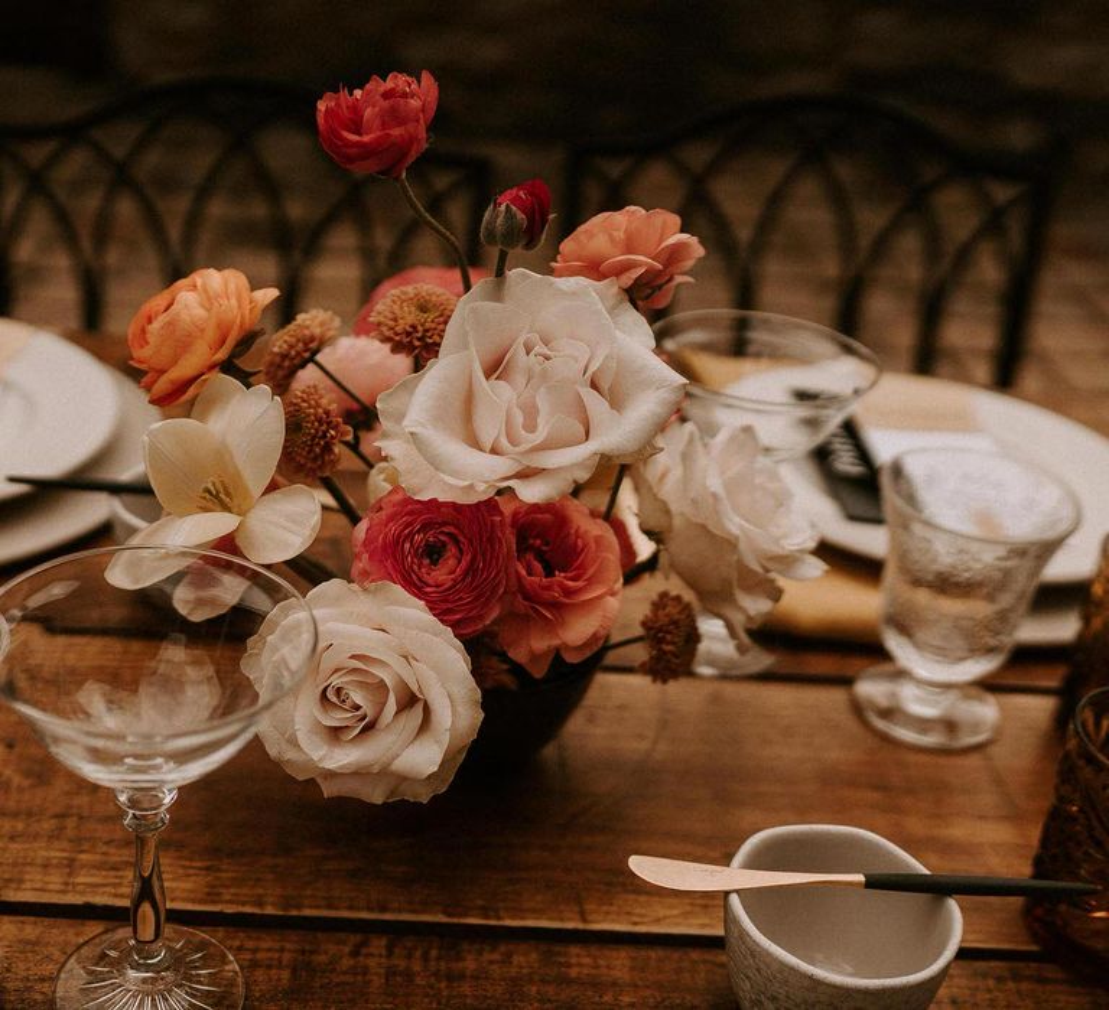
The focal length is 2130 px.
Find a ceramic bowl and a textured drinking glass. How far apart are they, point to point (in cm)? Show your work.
Ceramic bowl: pixel (836, 928), depth ≈ 70.4 cm
Textured drinking glass: pixel (958, 586), depth ≈ 80.8 cm
Gap in the image plane ≈ 12.5 cm
Depth gap = 80.8 - 70.4 = 10.4 cm
Straight-line distance = sqrt(gap in the image plane^2 + depth gap^2) = sqrt(12.5^2 + 10.4^2) = 16.3 cm
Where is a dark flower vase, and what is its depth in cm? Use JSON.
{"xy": [527, 716], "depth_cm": 73.9}
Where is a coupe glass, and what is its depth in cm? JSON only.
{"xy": [761, 398], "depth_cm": 97.9}
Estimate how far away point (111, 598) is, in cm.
67.5
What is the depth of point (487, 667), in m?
0.701
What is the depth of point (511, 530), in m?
0.687
